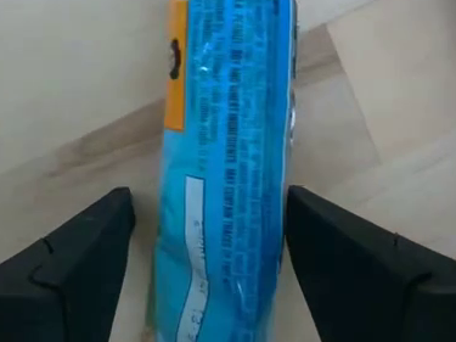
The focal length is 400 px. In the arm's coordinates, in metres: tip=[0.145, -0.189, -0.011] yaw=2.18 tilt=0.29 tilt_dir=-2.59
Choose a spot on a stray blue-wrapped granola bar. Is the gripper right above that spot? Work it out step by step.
Stray blue-wrapped granola bar: at (231, 24)
Where the gripper would land: (214, 208)
Offset right in the image ≈ 0.001 m
Offset up in the image ≈ 0.045 m
Image right, in the arm's axes = (cos(yaw), sin(yaw)) = (cos(2.18), sin(2.18)) = (-0.572, 0.820)
Image up, in the arm's axes = (-sin(yaw), cos(yaw)) = (-0.820, -0.572)
Move = offset right × image right + offset up × image up = 0.001 × (-0.572, 0.820) + 0.045 × (-0.820, -0.572) = (-0.037, -0.025) m
New position = tip + move = (0.145, -0.189) + (-0.037, -0.025) = (0.108, -0.214) m
Length of the move = √((-0.037)² + (-0.025)²) = 0.045 m
Lined up (within 0.02 m)? 0.045 ≥ 0.02, so no
